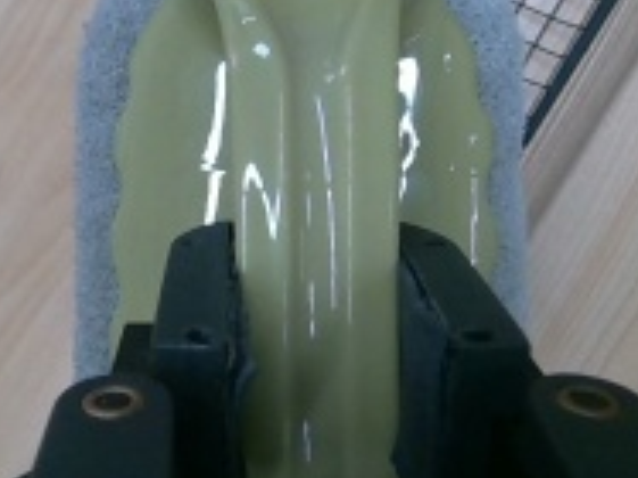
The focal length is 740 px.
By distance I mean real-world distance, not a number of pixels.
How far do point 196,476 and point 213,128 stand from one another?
0.148 feet

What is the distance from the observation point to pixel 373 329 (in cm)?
8.8

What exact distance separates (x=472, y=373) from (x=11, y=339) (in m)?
0.285

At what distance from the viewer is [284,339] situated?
0.087 meters

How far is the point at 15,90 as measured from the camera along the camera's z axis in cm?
32.6

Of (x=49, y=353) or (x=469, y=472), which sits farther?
(x=49, y=353)

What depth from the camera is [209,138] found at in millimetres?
98

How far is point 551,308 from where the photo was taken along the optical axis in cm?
28.5

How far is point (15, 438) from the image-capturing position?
0.310 meters

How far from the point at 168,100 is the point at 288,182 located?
0.92 inches

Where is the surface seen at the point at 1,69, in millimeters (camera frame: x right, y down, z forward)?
(-147, -78, 328)

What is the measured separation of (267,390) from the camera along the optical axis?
0.087 metres

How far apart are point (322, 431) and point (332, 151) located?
0.033 meters

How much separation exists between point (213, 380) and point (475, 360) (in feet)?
0.085

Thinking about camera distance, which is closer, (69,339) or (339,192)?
(339,192)

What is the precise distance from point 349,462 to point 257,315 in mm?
20

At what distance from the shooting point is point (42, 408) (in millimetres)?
310

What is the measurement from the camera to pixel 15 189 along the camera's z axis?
32.1 centimetres

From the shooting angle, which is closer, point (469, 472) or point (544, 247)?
point (469, 472)

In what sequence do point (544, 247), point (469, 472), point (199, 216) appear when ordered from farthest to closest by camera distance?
1. point (544, 247)
2. point (199, 216)
3. point (469, 472)

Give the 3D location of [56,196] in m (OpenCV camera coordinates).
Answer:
(-0.117, -0.019, 0.318)

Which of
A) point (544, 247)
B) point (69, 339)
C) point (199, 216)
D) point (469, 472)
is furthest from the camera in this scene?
point (69, 339)

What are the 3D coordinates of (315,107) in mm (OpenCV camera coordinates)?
(-1, -16, 89)
